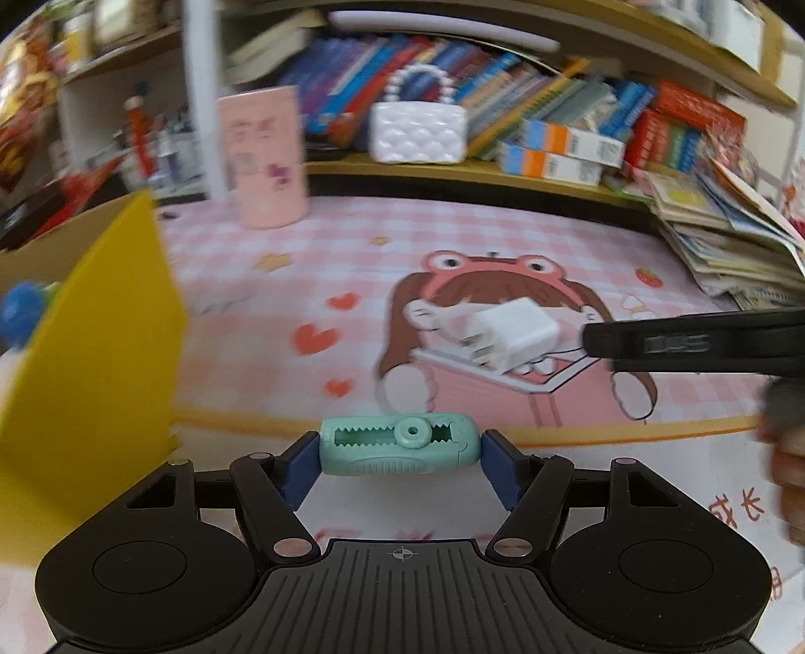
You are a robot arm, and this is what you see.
Taking depth into account, what's the distance between the pink cup located at (264, 156) and the pink cartoon mat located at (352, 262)? Answer: Approximately 0.159 m.
Taking depth into account, what's the distance between the yellow box located at (96, 352) and the white charger plug located at (511, 332)? Answer: Approximately 0.235 m.
Taking depth into account, what's the distance between the mint green correction tape dispenser located at (400, 445) and the white quilted bag located at (418, 134)? Answer: Approximately 0.437 m.
Quick one: is the mint green correction tape dispenser under 0.009 m wide? Answer: no
The mint green correction tape dispenser length? Answer: Around 0.060 m long.
The yellow box is how far from the camera? Answer: Close to 0.128 m.
The white charger plug or the mint green correction tape dispenser: which one is farther away from the camera? Answer: The white charger plug sits farther back.
